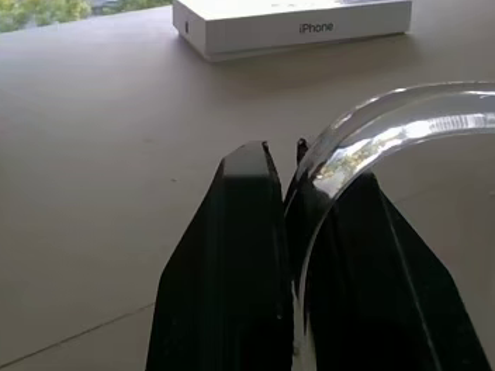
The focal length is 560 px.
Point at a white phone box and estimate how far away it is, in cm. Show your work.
Pixel: (288, 16)
Edges: (175, 30), (410, 5)
Apparent size = √((410 − 175)² + (30 − 5)²) = 236 px
True size ≈ 18.9 cm
Distance = focal length × true size ÷ apparent size = 560 × 18.9 ÷ 236 = 44.8 cm
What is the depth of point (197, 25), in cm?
41.6
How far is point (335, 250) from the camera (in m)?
0.069
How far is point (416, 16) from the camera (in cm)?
48.9
